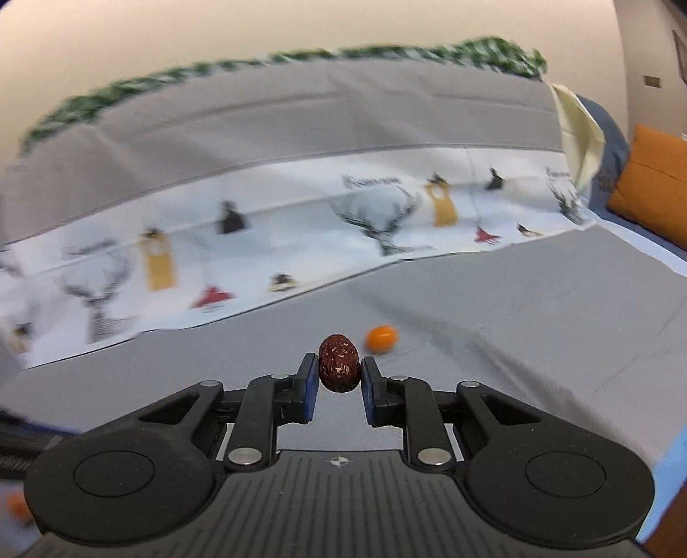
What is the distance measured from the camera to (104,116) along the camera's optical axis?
47.1cm

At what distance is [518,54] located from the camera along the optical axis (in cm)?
69.3

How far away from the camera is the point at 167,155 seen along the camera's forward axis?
52.0cm

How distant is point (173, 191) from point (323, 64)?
410 millimetres

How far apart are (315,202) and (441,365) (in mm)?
396

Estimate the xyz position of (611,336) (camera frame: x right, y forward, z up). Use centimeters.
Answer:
(40.5, 35.0, -7.3)

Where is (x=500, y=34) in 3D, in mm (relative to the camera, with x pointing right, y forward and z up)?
(521, 703, 827)

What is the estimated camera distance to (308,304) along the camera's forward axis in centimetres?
52.3

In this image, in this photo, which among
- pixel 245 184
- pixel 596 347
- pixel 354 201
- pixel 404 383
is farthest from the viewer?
pixel 354 201

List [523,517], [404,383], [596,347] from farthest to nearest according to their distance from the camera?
[596,347]
[404,383]
[523,517]

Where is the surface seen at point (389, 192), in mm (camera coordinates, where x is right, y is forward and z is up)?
(101, 642, 197)

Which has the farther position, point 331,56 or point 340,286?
point 331,56

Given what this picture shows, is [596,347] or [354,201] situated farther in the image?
[354,201]

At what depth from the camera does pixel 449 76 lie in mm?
627

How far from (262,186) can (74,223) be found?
0.420 meters

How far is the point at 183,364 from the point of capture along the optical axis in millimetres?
416

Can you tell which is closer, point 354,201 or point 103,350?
point 103,350

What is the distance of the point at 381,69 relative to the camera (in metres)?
0.589

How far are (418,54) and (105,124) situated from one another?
0.754 meters

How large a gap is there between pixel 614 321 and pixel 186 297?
762 millimetres

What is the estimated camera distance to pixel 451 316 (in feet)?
1.462

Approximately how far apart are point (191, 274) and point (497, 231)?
69.6cm

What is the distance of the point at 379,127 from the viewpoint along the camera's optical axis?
24.00 inches
